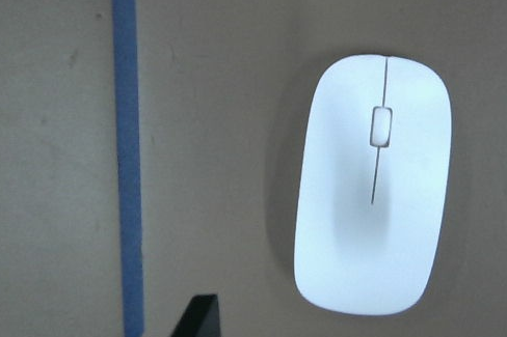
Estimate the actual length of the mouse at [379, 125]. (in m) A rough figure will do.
0.11 meters
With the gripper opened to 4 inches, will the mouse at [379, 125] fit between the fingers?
yes
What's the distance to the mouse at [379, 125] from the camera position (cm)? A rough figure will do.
19 centimeters
